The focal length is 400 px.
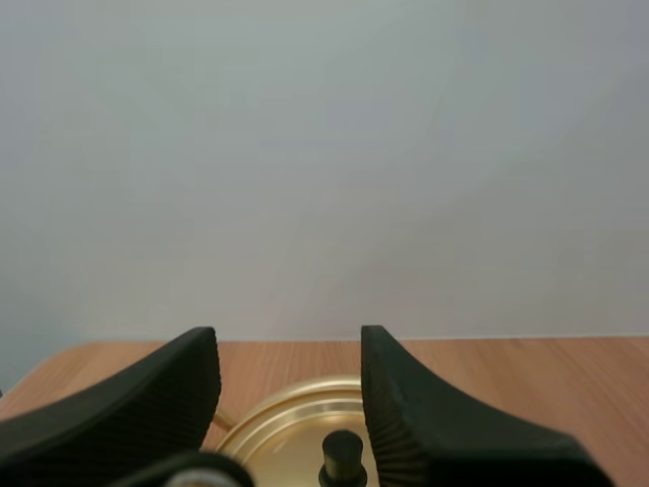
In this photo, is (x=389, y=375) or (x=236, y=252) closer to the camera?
(x=389, y=375)

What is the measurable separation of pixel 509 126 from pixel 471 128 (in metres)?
0.037

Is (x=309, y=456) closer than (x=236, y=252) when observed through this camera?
Yes

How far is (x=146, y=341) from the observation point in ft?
1.566

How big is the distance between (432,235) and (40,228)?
0.422 metres

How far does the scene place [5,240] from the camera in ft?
1.405

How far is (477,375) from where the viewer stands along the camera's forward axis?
40.6cm

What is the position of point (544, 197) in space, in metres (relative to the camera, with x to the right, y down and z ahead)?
(0.216, -0.046, 0.400)

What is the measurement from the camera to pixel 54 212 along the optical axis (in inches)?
16.30

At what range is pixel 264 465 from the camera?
0.255 metres

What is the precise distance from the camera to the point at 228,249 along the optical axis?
1.402 ft

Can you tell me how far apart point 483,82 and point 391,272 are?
20.8 centimetres

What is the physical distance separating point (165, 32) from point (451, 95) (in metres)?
0.263

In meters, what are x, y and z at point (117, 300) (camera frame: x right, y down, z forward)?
(-0.250, 0.068, 0.457)

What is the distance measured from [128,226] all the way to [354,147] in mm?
254

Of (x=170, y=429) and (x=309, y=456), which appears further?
(x=309, y=456)

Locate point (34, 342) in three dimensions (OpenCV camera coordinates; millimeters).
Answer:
(-367, 123, 483)

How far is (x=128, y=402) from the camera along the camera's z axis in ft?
0.242

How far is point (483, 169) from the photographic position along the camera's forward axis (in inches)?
15.35

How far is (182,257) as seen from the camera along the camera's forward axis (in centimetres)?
43.3

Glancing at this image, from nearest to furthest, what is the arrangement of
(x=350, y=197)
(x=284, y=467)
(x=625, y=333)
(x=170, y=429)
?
(x=170, y=429)
(x=284, y=467)
(x=350, y=197)
(x=625, y=333)

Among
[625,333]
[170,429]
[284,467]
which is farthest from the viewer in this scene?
[625,333]

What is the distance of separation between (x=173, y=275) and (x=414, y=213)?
27.3cm
